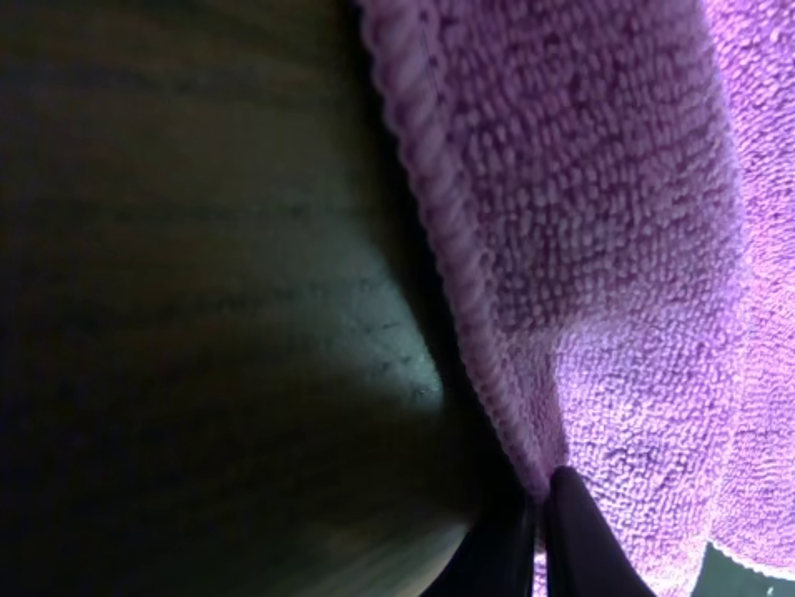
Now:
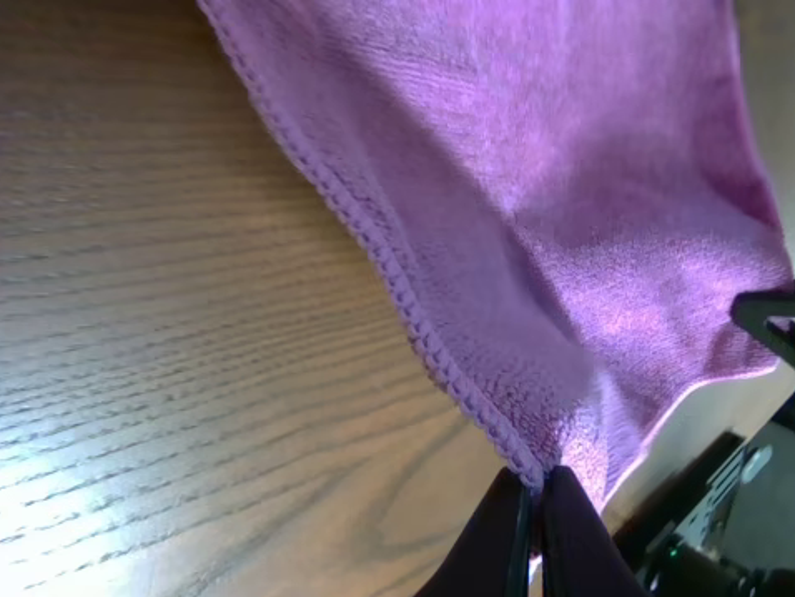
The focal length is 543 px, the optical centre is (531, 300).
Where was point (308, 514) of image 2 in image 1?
out of view
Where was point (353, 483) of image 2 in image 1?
out of view
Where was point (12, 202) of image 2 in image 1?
out of view
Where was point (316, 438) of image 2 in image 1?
out of view
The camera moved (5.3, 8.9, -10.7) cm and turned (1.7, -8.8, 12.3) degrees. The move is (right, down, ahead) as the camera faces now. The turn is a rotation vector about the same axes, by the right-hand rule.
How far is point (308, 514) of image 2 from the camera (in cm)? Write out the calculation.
In image 1: out of view, so can't triangulate
Depth by eye ≈ 20.3 cm
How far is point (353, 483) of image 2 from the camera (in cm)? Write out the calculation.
In image 1: out of view, so can't triangulate
Depth by eye ≈ 21.6 cm
